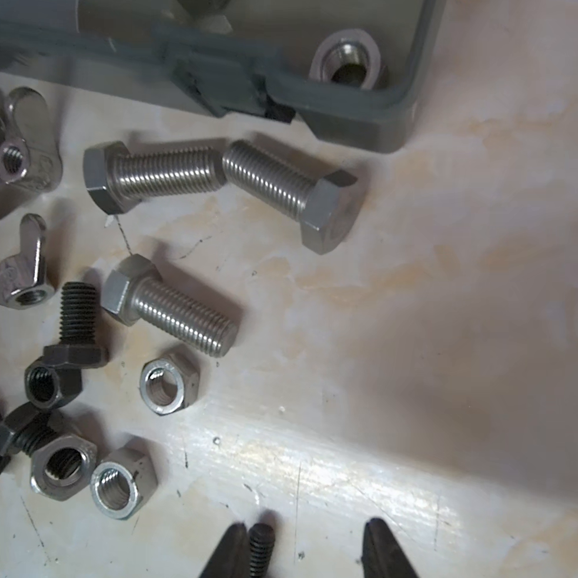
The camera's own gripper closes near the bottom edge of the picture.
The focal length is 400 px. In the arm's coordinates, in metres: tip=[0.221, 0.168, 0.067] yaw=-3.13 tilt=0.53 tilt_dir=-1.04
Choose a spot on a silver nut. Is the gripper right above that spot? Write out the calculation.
Silver nut: at (169, 376)
Spot straight below the gripper: (355, 464)
Error right in the image ≈ -0.081 m
Error up in the image ≈ 0.029 m
Image right, in the arm's axes = (cos(yaw), sin(yaw)) = (cos(-3.13), sin(-3.13)) = (-1.000, -0.012)
Image up, in the arm's axes = (-sin(yaw), cos(yaw)) = (0.012, -1.000)
Move = error right × image right + error up × image up = -0.081 × (-1.000, -0.012) + 0.029 × (0.012, -1.000) = (0.081, -0.028) m
Goal = tip + move = (0.221, 0.168) + (0.081, -0.028) = (0.302, 0.140) m
Distance to move = √(0.081² + (-0.028)²) = 0.086 m
Lined up (within 0.02 m)? 0.086 ≥ 0.02, so no
